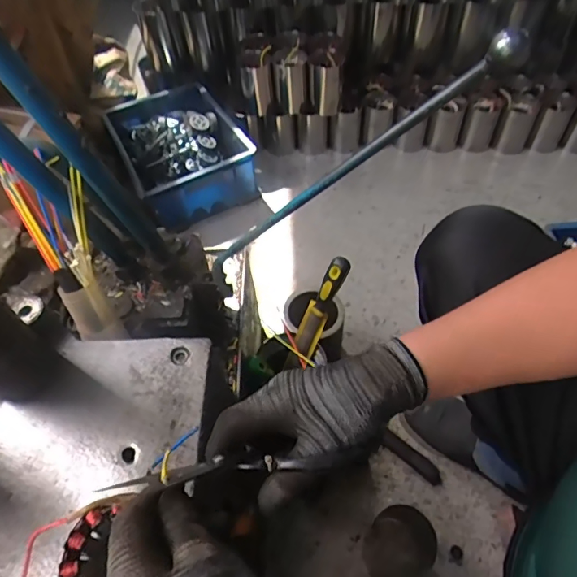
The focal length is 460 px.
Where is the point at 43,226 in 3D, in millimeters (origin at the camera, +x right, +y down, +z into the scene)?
(-273, -69, 515)

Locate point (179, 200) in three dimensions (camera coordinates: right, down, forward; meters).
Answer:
(-0.258, -0.208, 1.092)

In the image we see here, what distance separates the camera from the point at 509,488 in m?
0.73

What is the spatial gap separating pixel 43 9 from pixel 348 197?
0.74 metres

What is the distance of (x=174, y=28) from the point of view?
1.22 meters

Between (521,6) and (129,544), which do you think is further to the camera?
(521,6)

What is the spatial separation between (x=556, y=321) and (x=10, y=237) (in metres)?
0.65

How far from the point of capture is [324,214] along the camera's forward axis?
44.13 inches

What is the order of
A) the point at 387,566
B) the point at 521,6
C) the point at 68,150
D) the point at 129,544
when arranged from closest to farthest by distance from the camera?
the point at 129,544, the point at 68,150, the point at 387,566, the point at 521,6

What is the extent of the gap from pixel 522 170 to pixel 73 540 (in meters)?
1.28

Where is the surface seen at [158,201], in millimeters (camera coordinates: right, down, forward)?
(-297, -200, 1061)

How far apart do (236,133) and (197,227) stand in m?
0.25

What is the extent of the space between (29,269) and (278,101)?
2.571ft

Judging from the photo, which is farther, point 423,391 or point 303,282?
point 303,282

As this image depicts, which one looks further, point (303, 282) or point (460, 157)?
point (460, 157)

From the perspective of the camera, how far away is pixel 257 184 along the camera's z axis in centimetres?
120.3

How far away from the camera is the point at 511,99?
1.25m

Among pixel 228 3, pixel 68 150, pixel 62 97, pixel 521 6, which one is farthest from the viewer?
pixel 521 6

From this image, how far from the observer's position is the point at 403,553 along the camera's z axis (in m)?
0.72

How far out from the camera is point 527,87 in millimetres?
1226

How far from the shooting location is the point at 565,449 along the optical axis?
0.43 meters

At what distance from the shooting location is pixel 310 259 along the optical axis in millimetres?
1082
